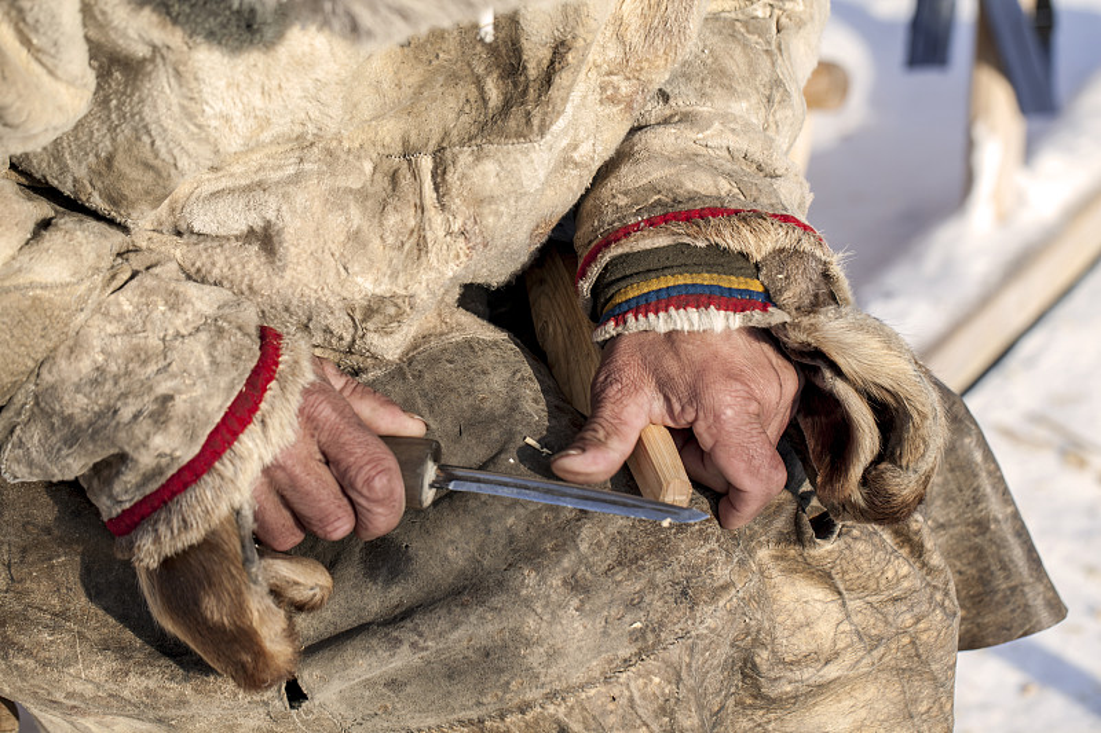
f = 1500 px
distance from the knife at (515, 486) to the red fabric trim at (676, 217) is roughly 16.6 cm
From the lens, the knife at (515, 486) is about 73.9 cm away.
Taking depth into account, the wooden stick at (581, 373) and the point at (441, 321) are 8.7 cm apart.
In this image, the depth of the wooden stick at (581, 373) is roughly 85.5 cm.
Looking through the camera, the red fabric trim at (676, 217) is about 78.3 cm away.
From the lens, the point at (58, 46) is about 64.7 cm away.
Taking depth into account, the point at (325, 260) and the point at (58, 46) are 17.9 cm apart.
From the viewpoint of this photo, the point at (325, 260) is 77.2 cm away.
